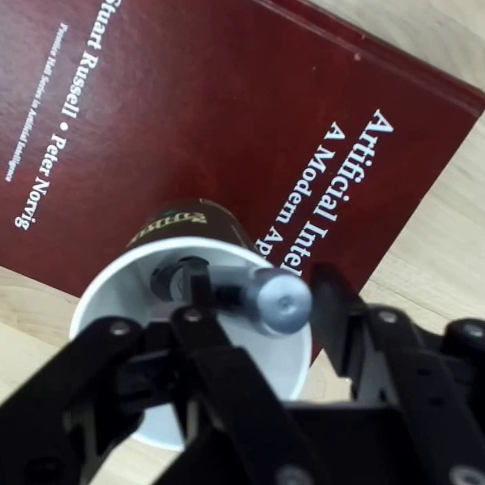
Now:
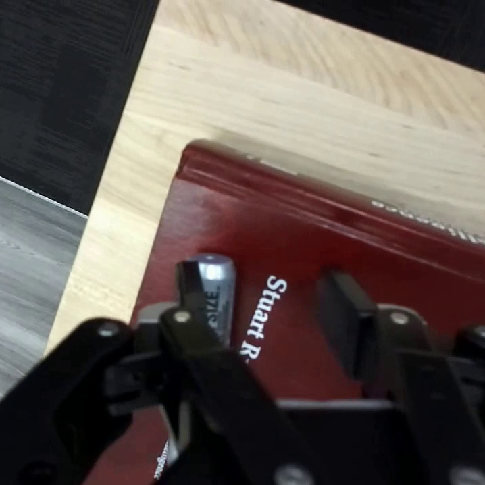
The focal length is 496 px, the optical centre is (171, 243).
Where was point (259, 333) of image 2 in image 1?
[95, 44]
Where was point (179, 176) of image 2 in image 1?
out of view
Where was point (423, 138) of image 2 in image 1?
out of view
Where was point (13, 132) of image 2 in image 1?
out of view
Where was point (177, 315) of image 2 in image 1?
on the gripper
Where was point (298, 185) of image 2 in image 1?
out of view
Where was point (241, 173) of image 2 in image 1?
out of view
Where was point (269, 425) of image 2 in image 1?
on the gripper
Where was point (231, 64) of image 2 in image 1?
out of view
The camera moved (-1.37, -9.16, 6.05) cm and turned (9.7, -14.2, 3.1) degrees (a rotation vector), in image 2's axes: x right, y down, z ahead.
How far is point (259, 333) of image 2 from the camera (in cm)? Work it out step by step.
Match in image 1: (95, 44)
Lens distortion: small
Corrected for the turn = (95, 44) rotated by (-9.7, 14.2, -3.1) degrees = (212, 139)
Parallax in y = 139 − 333 = -194 px
Pixels from centre = 139 − 243 = -104 px
Depth = (focal length × move down − pixels from centre × move ahead) ÷ parallax = (496 × (-9.16) − (-104) × 6.05) ÷ (-194) = (-4543.36 − (-629.2)) ÷ (-194) = -3914.16 ÷ (-194) = 20.2 cm
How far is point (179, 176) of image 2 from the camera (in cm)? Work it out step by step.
Match in image 1: out of view, so can't triangulate
Depth ≈ 19.5 cm
